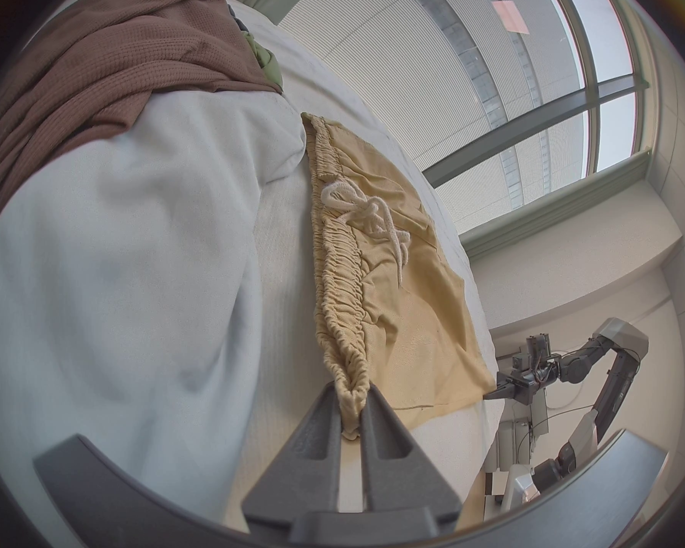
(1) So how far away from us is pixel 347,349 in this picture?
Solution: About 90 mm from the camera.
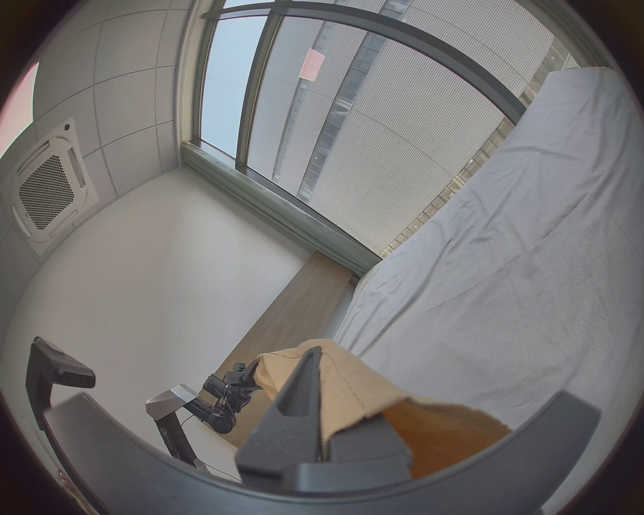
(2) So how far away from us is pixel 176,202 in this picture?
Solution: About 1415 mm from the camera.
